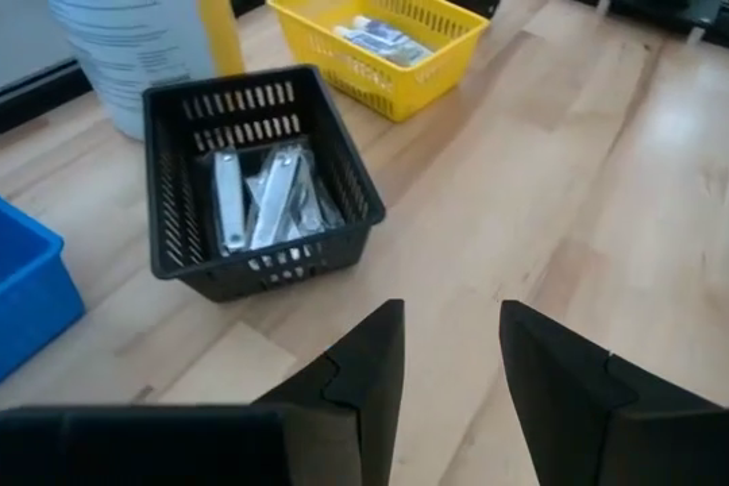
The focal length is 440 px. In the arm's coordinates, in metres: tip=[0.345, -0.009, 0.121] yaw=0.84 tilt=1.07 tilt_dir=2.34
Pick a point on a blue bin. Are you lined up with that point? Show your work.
Blue bin: at (31, 305)
Going straight down, the gripper lands at: (406, 465)
Offset right in the image ≈ -0.182 m
Offset up in the image ≈ 0.057 m
Image right, in the arm's axes = (cos(yaw), sin(yaw)) = (cos(0.84), sin(0.84)) = (0.667, 0.745)
Image up, in the arm's axes = (-sin(yaw), cos(yaw)) = (-0.745, 0.667)
Move = offset right × image right + offset up × image up = -0.182 × (0.667, 0.745) + 0.057 × (-0.745, 0.667) = (-0.164, -0.098) m
Goal = tip + move = (0.345, -0.009) + (-0.164, -0.098) = (0.181, -0.107) m
Length of the move = √((-0.164)² + (-0.098)²) = 0.191 m
Lined up (within 0.02 m)? 0.191 ≥ 0.02, so no
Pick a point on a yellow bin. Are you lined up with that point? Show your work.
Yellow bin: at (392, 88)
Going straight down, the gripper lands at: (406, 465)
Offset right in the image ≈ -0.018 m
Offset up in the image ≈ 0.245 m
Image right, in the arm's axes = (cos(yaw), sin(yaw)) = (cos(0.84), sin(0.84)) = (0.667, 0.745)
Image up, in the arm's axes = (-sin(yaw), cos(yaw)) = (-0.745, 0.667)
Move = offset right × image right + offset up × image up = -0.018 × (0.667, 0.745) + 0.245 × (-0.745, 0.667) = (-0.195, 0.150) m
Goal = tip + move = (0.345, -0.009) + (-0.195, 0.150) = (0.150, 0.141) m
Length of the move = √((-0.195)² + 0.150²) = 0.246 m
Lined up (within 0.02 m)? 0.246 ≥ 0.02, so no
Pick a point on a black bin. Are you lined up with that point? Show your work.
Black bin: at (251, 110)
Going straight down, the gripper lands at: (406, 465)
Offset right in the image ≈ -0.116 m
Offset up in the image ≈ 0.218 m
Image right, in the arm's axes = (cos(yaw), sin(yaw)) = (cos(0.84), sin(0.84)) = (0.667, 0.745)
Image up, in the arm's axes = (-sin(yaw), cos(yaw)) = (-0.745, 0.667)
Move = offset right × image right + offset up × image up = -0.116 × (0.667, 0.745) + 0.218 × (-0.745, 0.667) = (-0.240, 0.059) m
Goal = tip + move = (0.345, -0.009) + (-0.240, 0.059) = (0.105, 0.050) m
Length of the move = √((-0.240)² + 0.059²) = 0.247 m
Lined up (within 0.02 m)? 0.247 ≥ 0.02, so no
